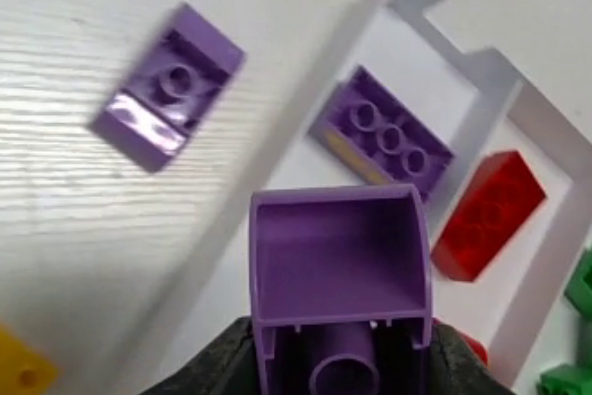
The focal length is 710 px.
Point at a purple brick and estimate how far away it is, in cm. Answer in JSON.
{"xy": [363, 125], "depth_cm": 31.6}
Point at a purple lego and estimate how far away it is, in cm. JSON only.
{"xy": [340, 260], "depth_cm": 13.6}
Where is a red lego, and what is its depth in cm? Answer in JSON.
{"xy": [504, 193], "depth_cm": 35.5}
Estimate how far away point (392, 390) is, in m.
0.139
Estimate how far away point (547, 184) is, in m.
0.393
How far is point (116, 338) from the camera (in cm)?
28.5
